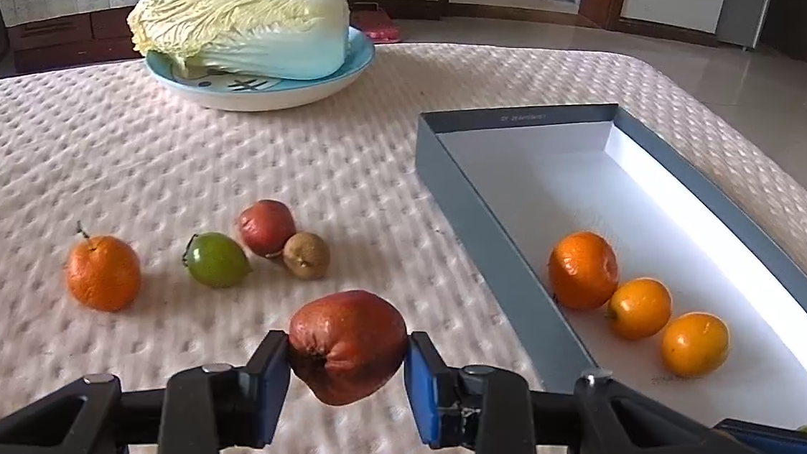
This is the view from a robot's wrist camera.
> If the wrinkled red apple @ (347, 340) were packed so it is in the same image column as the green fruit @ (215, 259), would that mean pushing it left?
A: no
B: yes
B
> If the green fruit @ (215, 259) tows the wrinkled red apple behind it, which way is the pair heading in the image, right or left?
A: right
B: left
B
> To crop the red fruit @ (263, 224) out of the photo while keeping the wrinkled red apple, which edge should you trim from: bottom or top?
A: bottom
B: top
B
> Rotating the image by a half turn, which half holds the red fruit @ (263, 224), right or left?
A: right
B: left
A
